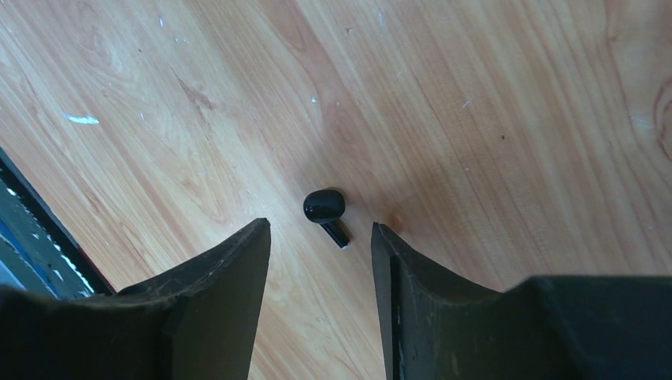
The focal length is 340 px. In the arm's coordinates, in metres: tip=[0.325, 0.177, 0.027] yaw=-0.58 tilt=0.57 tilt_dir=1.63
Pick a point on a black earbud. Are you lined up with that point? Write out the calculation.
Black earbud: at (325, 201)
Where the gripper would land: (324, 222)
Gap right in the picture ≈ 0.000 m
Gap up in the picture ≈ 0.009 m
Picture right, in the arm's axes = (cos(yaw), sin(yaw)) = (cos(-0.58), sin(-0.58)) = (0.836, -0.548)
Picture up, in the arm's axes = (-sin(yaw), cos(yaw)) = (0.548, 0.836)
Move = gap right × picture right + gap up × picture up = 0.000 × (0.836, -0.548) + 0.009 × (0.548, 0.836) = (0.005, 0.008) m
New position = tip + move = (0.325, 0.177) + (0.005, 0.008) = (0.330, 0.185) m
Distance to move = √(0.005² + 0.008²) = 0.009 m
Lined up (within 0.02 m)? 0.009 < 0.02, so yes
